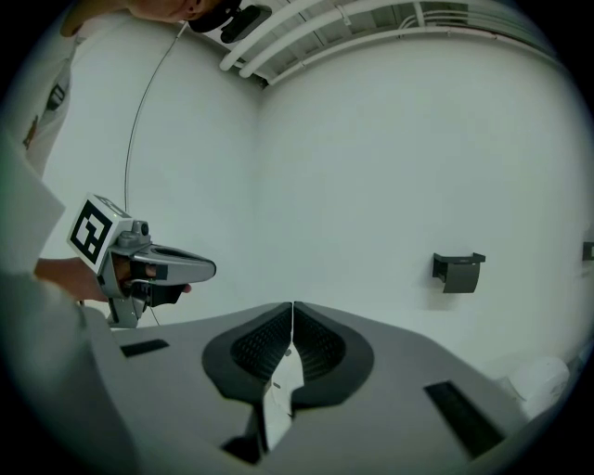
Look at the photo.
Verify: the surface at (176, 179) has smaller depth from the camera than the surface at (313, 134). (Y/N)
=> Y
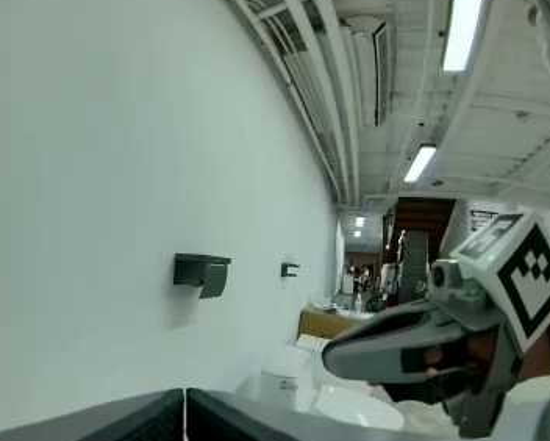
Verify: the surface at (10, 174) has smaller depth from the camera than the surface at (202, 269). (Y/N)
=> Y
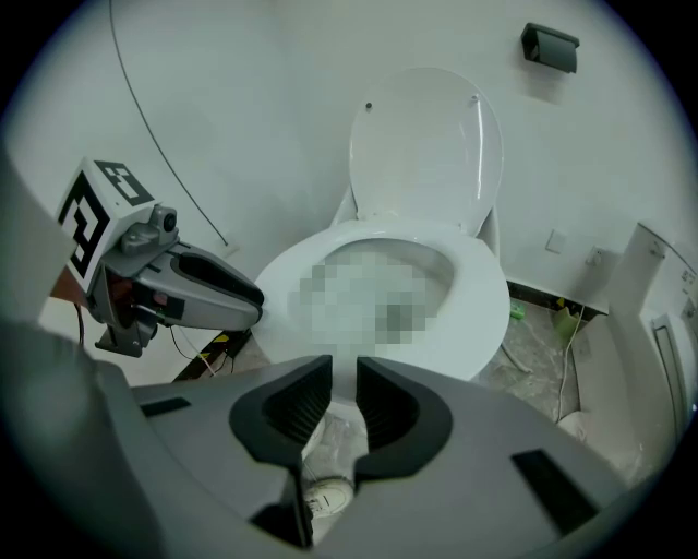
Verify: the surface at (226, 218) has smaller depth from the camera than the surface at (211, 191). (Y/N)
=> N
